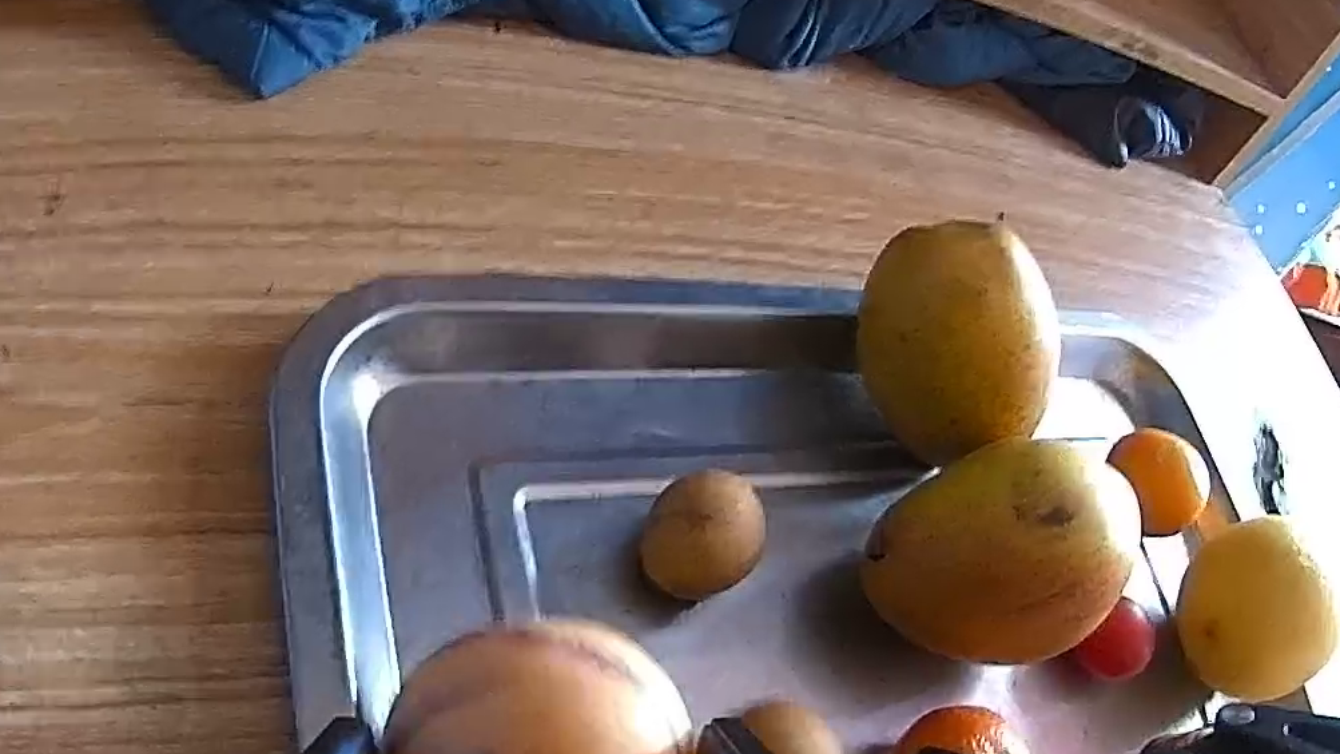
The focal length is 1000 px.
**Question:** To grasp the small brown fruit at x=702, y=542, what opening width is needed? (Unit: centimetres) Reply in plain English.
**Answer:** The width across the small brown fruit at x=702, y=542 works out to 3 centimetres.

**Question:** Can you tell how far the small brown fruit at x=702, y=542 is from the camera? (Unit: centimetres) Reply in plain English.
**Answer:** The camera sees the small brown fruit at x=702, y=542 at a depth of 21 centimetres.

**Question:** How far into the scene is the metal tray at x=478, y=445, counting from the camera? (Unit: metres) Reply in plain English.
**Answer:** The camera sees the metal tray at x=478, y=445 at a depth of 0.23 metres.

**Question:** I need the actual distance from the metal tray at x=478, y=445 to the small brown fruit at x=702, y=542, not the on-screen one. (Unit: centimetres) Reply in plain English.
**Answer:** The vector from the metal tray at x=478, y=445 to the small brown fruit at x=702, y=542 has a length of 6 centimetres.

